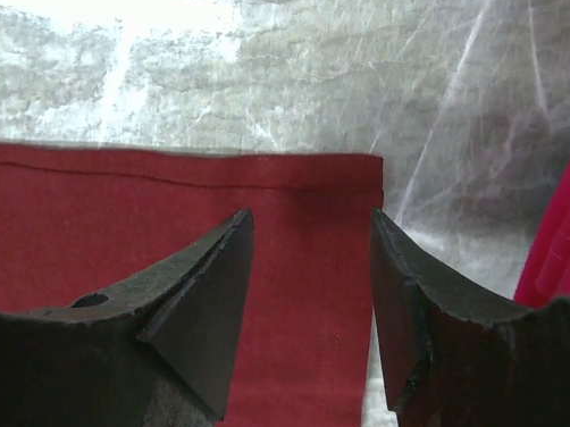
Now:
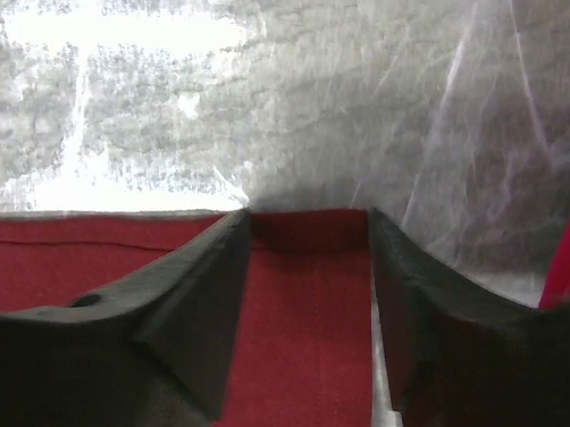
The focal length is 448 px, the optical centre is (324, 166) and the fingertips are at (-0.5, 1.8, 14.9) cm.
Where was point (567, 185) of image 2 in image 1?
[561, 148]
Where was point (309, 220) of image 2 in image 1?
[329, 164]
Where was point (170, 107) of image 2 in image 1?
[212, 50]
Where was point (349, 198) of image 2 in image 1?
[368, 146]
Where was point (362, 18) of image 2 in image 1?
out of view
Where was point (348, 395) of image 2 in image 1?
[348, 331]
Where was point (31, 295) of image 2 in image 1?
[58, 223]
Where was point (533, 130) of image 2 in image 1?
[536, 96]
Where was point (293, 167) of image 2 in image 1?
[320, 115]
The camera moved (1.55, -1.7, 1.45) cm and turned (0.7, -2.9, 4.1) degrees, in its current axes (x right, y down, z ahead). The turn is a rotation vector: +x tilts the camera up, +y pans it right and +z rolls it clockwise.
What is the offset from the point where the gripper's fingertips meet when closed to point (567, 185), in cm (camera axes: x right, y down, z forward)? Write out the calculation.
In image 1: (561, 148)
Lens distortion: small
With the camera's turn undone = (561, 148) rotated by (-0.7, 2.9, -4.1) degrees = (589, 135)
Shift in y = 135 - 185 = -50 px
Pixels from centre = 135 - 166 = -31 px
Depth = (focal length * move down - pixels from centre * move ahead) / shift = (448 * (-1.7) - (-31) * 1.45) / (-50) = (-761.6 - (-44.95)) / (-50) = -716.65 / (-50) = 14.3 cm
Right of the camera = (x - centre x) * depth / focal length = (567 - 324) * 14.3 / 448 = 7.8 cm
Down from the camera = (y - centre y) * depth / focal length = (185 - 166) * 14.3 / 448 = 0.6 cm
From the fingertips = (right, down, depth) - fingertips = (7.8, 0.6, 14.3) - (-0.5, 1.8, 14.9) = (8.3, -1.2, -0.6) cm
If I closed now, would that point be between the fingertips? no
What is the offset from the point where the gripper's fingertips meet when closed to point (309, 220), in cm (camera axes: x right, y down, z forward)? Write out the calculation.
In image 1: (329, 164)
Lens distortion: small
With the camera's turn undone = (329, 164) rotated by (-0.7, 2.9, -4.1) degrees = (352, 168)
Shift in y = 168 - 220 = -52 px
Pixels from centre = 168 - 166 = 2 px
Depth = (focal length * move down - pixels from centre * move ahead) / shift = (448 * (-1.7) - 2 * 1.45) / (-52) = (-761.6 - 2.9) / (-52) = -764.5 / (-52) = 14.7 cm
Right of the camera = (x - centre x) * depth / focal length = (309 - 324) * 14.7 / 448 = -0.5 cm
Down from the camera = (y - centre y) * depth / focal length = (220 - 166) * 14.7 / 448 = 1.8 cm
From the fingertips = (right, down, depth) - fingertips = (-0.5, 1.8, 14.7) - (-0.5, 1.8, 14.9) = (0.0, 0.0, -0.2) cm
If I closed now, would that point be between the fingertips? yes
